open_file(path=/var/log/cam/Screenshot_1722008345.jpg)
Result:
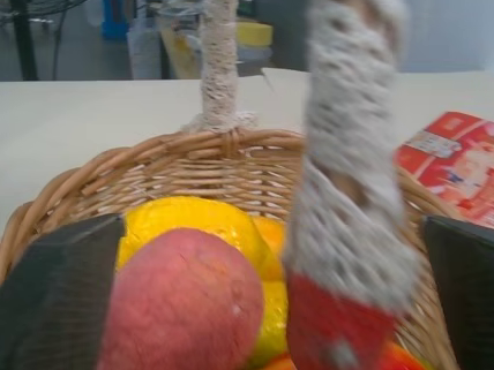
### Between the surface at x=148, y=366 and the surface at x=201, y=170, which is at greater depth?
The surface at x=201, y=170

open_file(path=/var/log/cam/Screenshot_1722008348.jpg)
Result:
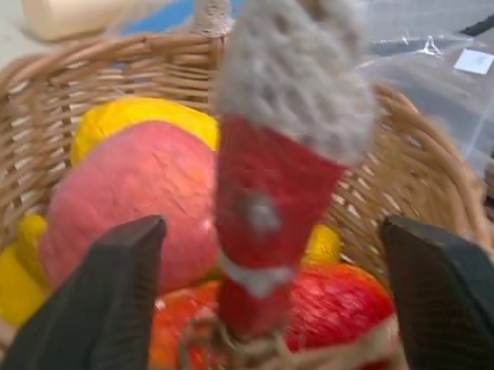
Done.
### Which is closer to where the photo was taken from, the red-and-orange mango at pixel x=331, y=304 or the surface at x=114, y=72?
The red-and-orange mango at pixel x=331, y=304

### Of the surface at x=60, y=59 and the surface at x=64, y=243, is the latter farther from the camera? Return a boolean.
False

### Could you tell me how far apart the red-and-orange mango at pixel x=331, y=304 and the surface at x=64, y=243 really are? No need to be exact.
~0.09 metres

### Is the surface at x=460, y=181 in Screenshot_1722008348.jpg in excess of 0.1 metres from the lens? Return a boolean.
True

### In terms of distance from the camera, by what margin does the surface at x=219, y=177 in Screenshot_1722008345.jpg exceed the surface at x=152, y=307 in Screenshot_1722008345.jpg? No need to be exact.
~0.11 metres

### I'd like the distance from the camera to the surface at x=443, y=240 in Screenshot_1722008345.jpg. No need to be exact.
~0.09 metres

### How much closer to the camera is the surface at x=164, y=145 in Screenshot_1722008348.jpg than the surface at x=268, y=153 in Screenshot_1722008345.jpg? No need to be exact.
0.10 metres

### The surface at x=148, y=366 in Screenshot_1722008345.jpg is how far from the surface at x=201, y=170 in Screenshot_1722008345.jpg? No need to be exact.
~0.13 metres

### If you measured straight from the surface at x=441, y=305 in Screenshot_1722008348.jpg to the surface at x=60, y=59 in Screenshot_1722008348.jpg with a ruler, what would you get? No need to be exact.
~0.20 metres

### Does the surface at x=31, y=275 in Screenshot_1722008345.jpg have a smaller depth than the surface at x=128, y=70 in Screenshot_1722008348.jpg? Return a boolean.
True

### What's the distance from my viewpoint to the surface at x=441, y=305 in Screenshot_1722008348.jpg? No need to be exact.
~0.07 metres

